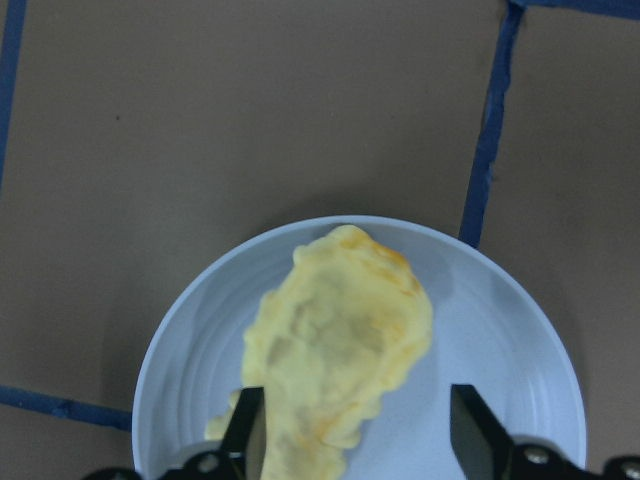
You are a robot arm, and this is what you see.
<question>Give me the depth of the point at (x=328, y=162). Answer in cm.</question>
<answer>around 22.5 centimeters</answer>
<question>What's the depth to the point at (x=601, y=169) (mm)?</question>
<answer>around 216 millimeters</answer>
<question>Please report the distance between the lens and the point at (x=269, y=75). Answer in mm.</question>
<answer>around 226 millimeters</answer>
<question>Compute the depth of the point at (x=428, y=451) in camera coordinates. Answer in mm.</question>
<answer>around 225 millimeters</answer>
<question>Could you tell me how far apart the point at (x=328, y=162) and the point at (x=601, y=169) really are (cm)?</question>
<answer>around 12.8 centimeters</answer>
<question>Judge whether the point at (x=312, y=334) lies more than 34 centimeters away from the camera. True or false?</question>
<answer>false</answer>
